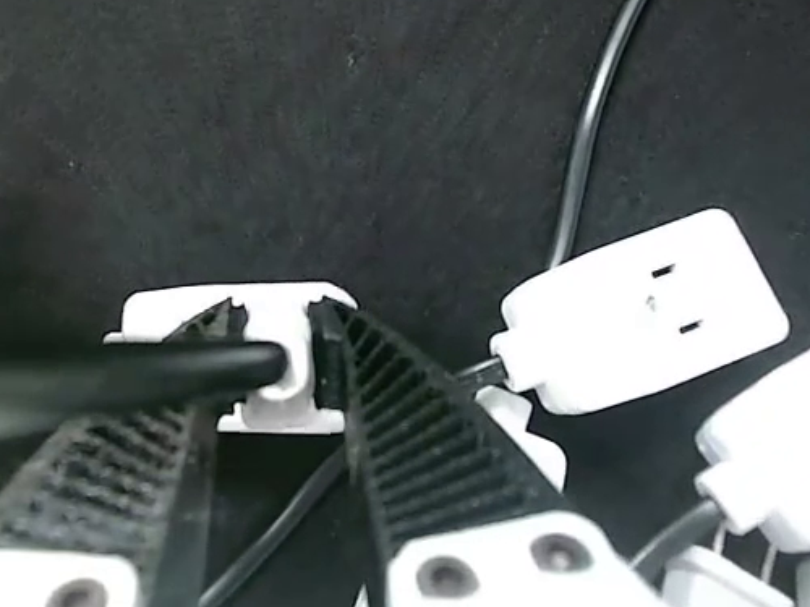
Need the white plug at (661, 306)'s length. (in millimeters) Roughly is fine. 55 mm
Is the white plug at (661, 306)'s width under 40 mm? yes
